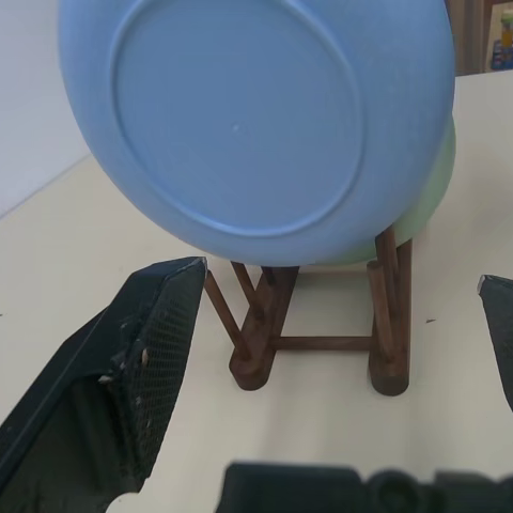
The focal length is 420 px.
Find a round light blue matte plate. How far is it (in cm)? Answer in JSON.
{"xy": [270, 128], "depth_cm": 14.7}
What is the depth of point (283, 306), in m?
0.323
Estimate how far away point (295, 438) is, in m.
0.250
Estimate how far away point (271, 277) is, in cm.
32.4
